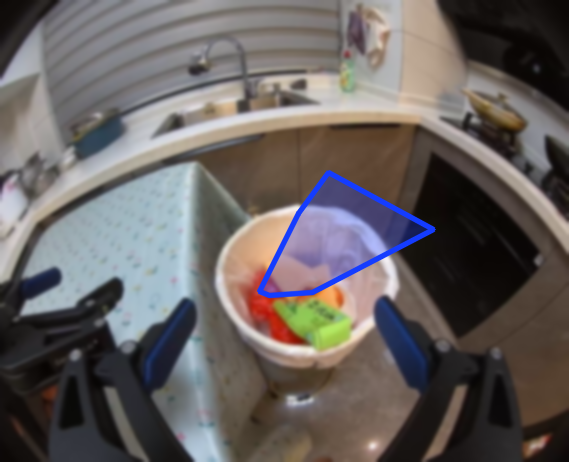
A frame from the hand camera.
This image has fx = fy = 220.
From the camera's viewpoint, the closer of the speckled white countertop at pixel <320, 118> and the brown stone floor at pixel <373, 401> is the speckled white countertop.
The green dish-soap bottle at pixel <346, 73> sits 80.2 cm from the camera.
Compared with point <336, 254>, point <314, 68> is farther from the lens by 54.3 cm.
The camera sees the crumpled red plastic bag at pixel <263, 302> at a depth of 36.6 cm.
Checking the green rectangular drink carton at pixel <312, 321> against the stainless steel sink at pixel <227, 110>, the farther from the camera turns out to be the stainless steel sink.
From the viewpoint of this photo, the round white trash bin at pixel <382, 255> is 29.9 cm away.
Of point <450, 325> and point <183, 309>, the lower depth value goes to point <183, 309>.
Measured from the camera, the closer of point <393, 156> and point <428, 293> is point <393, 156>.
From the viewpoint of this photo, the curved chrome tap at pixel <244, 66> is 72.9 cm away.
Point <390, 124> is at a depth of 64.7 cm.
